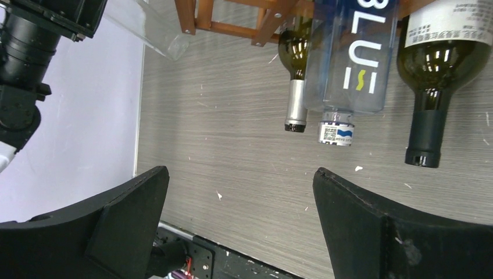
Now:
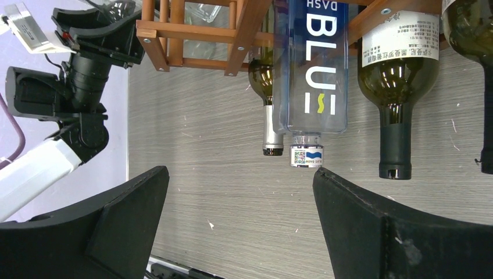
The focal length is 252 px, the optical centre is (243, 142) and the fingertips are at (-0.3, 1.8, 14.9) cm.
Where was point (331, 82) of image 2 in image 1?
[374, 59]
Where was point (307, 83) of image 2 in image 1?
[349, 57]
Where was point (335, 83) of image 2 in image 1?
[378, 61]
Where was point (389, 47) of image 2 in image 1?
[441, 27]
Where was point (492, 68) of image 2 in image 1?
out of view
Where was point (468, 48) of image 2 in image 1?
out of view
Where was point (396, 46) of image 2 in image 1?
[449, 27]
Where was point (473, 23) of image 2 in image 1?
out of view
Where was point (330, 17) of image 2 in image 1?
out of view
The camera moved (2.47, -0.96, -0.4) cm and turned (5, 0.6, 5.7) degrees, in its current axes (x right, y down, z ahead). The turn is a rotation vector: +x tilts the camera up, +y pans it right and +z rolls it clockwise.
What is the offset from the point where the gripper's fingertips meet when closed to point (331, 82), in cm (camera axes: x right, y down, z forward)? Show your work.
In image 1: (374, 59)
Lens distortion: small
With the camera's turn undone = (374, 59) rotated by (-5, -0.6, -5.7) degrees = (360, 71)
Disparity in x = 360 − 331 = 29 px
Pixels from centre = 360 − 243 = 117 px
Depth = (focal length × move right − pixels from centre × move ahead) / disparity = (252 × 2.47 − 117 × (-0.4)) / 29 = (622.44 − (-46.8)) / 29 = 669.24 / 29 = 23.1 cm
Right of the camera = (x − centre x) × depth / focal length = (331 − 243) × 23.1 / 252 = 8.1 cm
Down from the camera = (y − centre y) × depth / focal length = (82 − 142) × 23.1 / 252 = -5.5 cm
From the fingertips = (right, down, depth) − fingertips = (8.1, -5.5, 23.1) − (-0.3, 1.8, 14.9) = (8.4, -7.3, 8.2) cm
Between the fingers? no
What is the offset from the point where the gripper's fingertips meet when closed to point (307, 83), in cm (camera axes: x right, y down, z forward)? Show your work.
In image 1: (349, 57)
Lens distortion: small
With the camera's turn undone = (349, 57) rotated by (-5, -0.6, -5.7) degrees = (336, 72)
Disparity in x = 336 − 307 = 29 px
Pixels from centre = 336 − 243 = 93 px
Depth = (focal length × move right − pixels from centre × move ahead) / disparity = (252 × 2.47 − 93 × (-0.4)) / 29 = (622.44 − (-37.2)) / 29 = 659.64 / 29 = 22.7 cm
Right of the camera = (x − centre x) × depth / focal length = (307 − 243) × 22.7 / 252 = 5.8 cm
Down from the camera = (y − centre y) × depth / focal length = (83 − 142) × 22.7 / 252 = -5.3 cm
From the fingertips = (right, down, depth) − fingertips = (5.8, -5.3, 22.7) − (-0.3, 1.8, 14.9) = (6.1, -7.1, 7.8) cm
Between the fingers? no
